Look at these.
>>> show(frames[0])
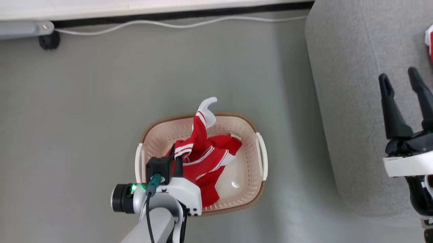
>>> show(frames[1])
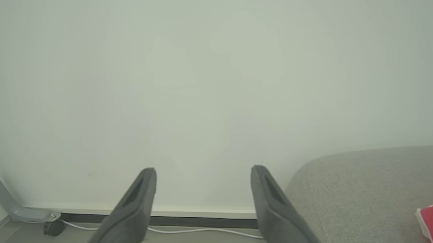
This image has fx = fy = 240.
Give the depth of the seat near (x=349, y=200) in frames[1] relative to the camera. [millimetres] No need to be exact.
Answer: The camera is 311 mm from the seat near (x=349, y=200) in frames[1].
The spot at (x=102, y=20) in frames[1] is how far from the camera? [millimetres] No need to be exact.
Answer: Roughly 539 mm from the viewpoint.
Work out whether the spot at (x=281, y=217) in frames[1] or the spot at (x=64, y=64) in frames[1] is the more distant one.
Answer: That would be the spot at (x=64, y=64) in frames[1].
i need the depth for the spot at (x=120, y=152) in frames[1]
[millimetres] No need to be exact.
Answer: 683 mm or so.
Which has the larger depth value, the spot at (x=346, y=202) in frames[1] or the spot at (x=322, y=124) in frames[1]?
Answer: The spot at (x=322, y=124) in frames[1] is further.
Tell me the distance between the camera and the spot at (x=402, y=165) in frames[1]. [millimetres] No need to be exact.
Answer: I'd say 360 mm.
